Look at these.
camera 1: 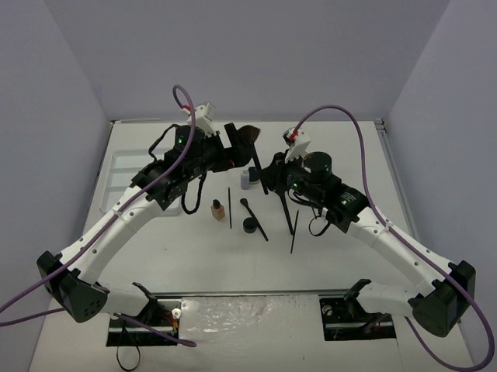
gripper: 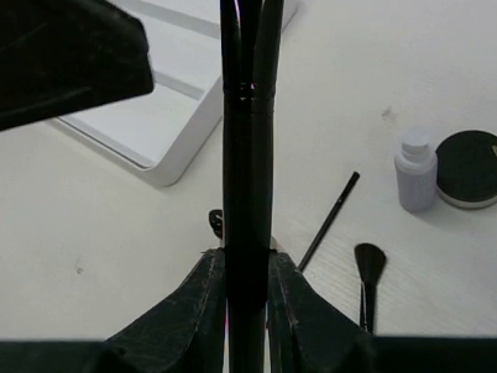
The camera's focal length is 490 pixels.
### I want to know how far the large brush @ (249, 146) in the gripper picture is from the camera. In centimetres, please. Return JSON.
{"estimate_cm": 13.0}

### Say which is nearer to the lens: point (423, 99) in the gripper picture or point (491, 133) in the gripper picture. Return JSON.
{"estimate": "point (491, 133) in the gripper picture"}

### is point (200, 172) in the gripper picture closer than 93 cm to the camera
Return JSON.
{"estimate": true}

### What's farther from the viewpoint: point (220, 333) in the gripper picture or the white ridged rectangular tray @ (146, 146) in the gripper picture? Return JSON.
{"estimate": "white ridged rectangular tray @ (146, 146) in the gripper picture"}

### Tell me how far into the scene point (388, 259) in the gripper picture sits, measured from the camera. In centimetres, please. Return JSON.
{"estimate_cm": 41.0}

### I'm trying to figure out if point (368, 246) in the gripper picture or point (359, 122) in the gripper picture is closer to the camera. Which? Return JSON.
{"estimate": "point (368, 246) in the gripper picture"}

